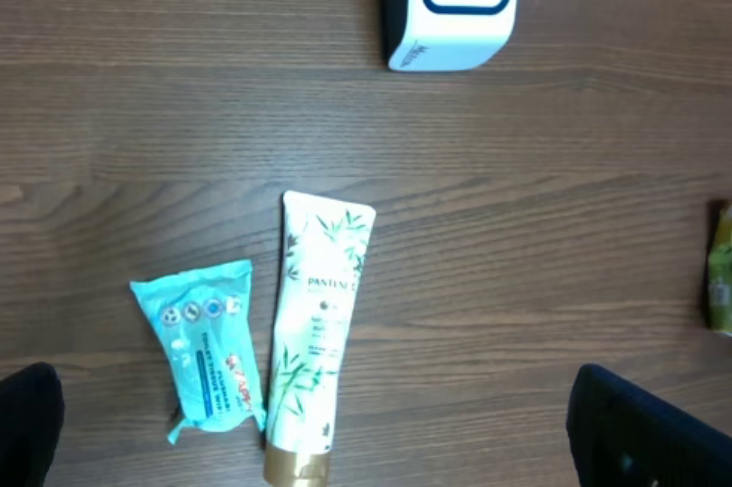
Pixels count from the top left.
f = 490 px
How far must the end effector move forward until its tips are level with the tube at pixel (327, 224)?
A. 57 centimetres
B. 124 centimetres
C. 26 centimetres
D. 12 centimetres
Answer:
C
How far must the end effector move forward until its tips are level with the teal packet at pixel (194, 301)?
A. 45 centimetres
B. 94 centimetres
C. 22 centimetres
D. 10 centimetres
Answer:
C
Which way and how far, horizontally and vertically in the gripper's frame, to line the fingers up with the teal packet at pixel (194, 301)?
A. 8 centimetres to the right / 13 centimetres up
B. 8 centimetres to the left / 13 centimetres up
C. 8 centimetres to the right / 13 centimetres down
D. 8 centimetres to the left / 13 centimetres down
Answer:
D
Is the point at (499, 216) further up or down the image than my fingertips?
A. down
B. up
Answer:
B
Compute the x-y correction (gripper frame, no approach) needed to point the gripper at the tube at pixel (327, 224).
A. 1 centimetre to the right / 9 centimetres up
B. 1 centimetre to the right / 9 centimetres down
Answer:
B
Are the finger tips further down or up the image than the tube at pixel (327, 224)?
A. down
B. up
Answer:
A
